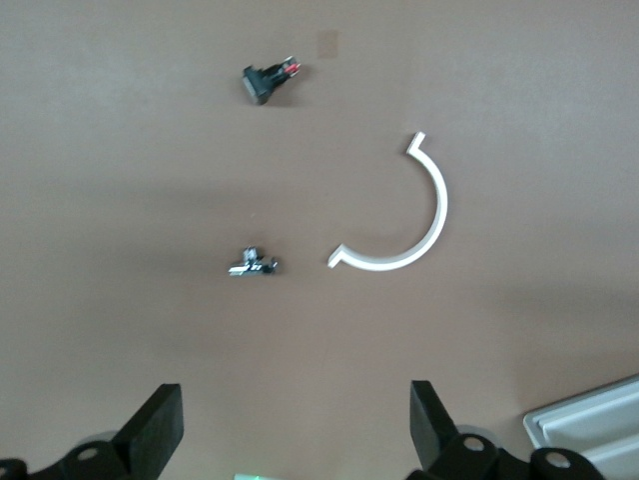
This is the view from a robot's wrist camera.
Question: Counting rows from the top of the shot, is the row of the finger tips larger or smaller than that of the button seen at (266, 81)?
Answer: The row number is larger for the finger tips.

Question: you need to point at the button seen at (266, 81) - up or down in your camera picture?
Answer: For the jaws to point directly at the button seen at (266, 81), the camera frame direction is up.

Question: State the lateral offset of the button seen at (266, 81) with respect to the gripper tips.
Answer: The side offset from the fingertips to the button seen at (266, 81) works out to 5.3 centimetres to the left.

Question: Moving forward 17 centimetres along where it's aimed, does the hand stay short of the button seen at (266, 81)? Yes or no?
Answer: yes

